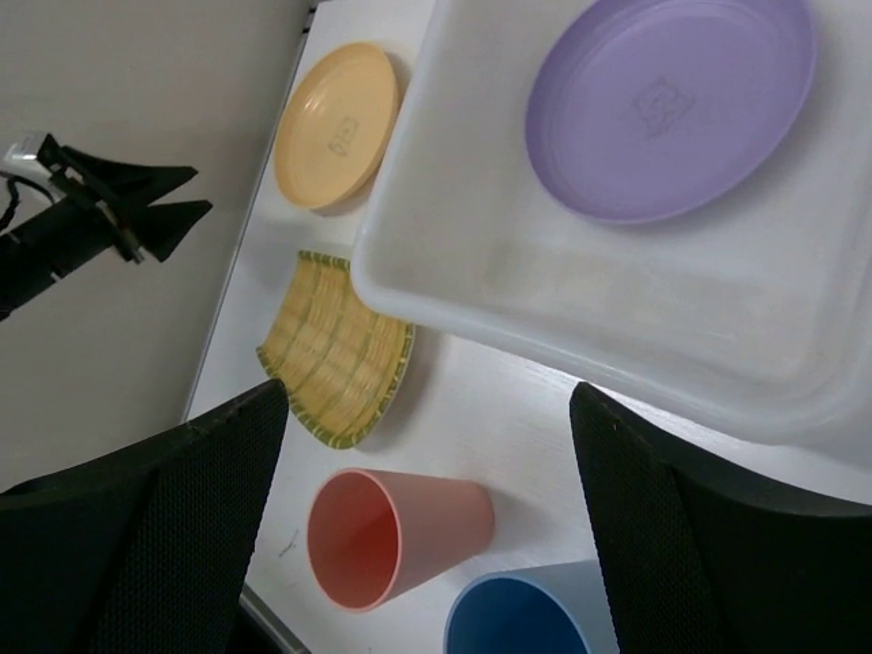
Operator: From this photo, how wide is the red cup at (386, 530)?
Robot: About 81 mm, judging by the image.
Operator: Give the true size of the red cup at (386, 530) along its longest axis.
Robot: Maybe 131 mm.
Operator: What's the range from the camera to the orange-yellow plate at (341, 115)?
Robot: About 632 mm from the camera.
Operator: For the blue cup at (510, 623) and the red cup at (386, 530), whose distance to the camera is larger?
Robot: My answer is the red cup.
